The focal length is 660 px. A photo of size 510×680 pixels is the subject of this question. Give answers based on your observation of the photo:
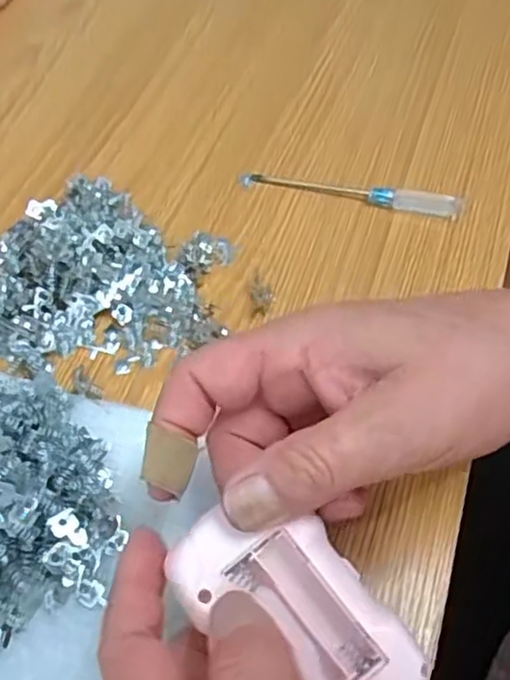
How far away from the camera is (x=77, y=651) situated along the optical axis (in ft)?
0.768

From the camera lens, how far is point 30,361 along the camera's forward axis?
31.7 centimetres

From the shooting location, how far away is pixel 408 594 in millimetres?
264

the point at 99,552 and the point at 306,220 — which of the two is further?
the point at 306,220

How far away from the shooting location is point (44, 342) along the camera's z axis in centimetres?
32.1

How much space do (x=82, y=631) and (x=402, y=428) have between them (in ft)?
0.470

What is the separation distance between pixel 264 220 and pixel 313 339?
18.7 cm

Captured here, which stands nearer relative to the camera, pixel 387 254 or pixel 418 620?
pixel 418 620

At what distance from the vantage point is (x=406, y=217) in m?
0.399

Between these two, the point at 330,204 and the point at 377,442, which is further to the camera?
the point at 330,204

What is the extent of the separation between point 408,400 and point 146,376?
15.7 cm

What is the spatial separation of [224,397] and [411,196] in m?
0.222

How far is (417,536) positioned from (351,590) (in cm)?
7.6

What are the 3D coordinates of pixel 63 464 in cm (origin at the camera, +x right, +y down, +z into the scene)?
(-7.9, 5.2, 26.5)

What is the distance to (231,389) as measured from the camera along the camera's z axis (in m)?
0.223

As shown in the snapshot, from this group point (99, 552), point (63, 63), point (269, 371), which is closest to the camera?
point (269, 371)

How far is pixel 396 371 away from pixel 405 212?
0.216 meters

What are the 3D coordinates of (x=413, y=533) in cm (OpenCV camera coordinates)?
(6.6, 8.2, 27.5)

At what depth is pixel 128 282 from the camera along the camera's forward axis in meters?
0.337

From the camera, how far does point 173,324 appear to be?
33.4 cm

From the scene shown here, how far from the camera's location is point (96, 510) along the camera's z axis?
26.0 centimetres

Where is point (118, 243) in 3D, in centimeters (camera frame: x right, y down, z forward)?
(-7.1, -4.8, 34.3)

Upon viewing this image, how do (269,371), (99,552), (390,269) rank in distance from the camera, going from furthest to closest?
(390,269)
(99,552)
(269,371)
